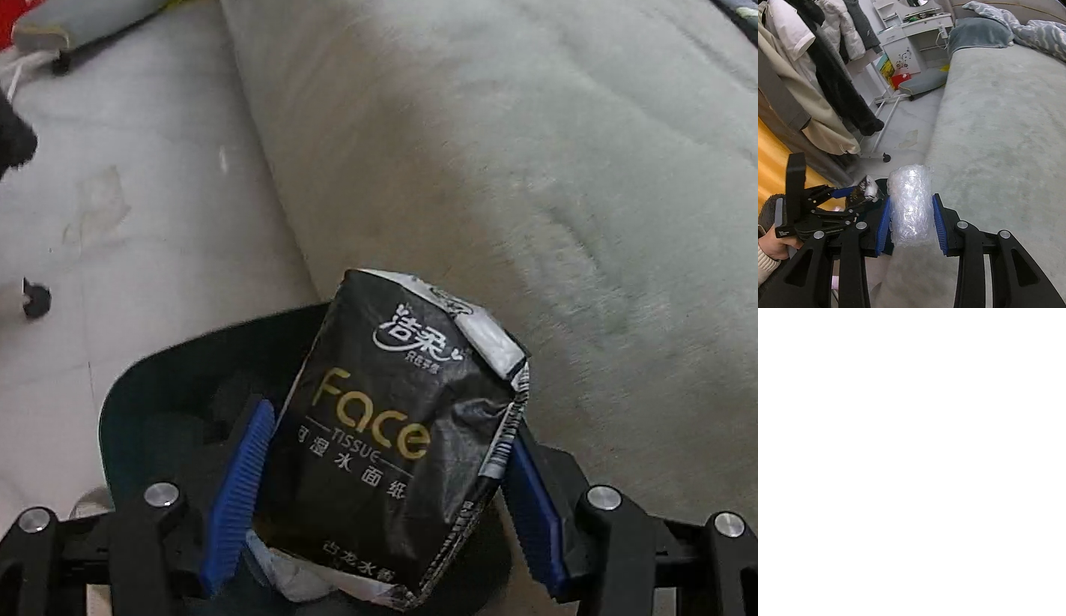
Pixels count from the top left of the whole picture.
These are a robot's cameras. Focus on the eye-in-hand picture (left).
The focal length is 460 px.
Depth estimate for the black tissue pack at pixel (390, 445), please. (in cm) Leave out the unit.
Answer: 9.9
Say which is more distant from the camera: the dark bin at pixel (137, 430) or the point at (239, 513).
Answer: dark bin at pixel (137, 430)
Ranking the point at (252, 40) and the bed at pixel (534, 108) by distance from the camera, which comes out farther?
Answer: point at (252, 40)
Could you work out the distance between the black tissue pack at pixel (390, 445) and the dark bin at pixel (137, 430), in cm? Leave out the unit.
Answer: 23.1
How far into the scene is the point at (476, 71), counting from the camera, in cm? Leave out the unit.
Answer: 21.8
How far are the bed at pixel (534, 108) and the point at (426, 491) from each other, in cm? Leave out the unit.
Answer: 18.7
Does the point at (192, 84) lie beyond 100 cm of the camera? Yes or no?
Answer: no
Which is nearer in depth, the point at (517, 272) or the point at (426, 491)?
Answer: point at (426, 491)
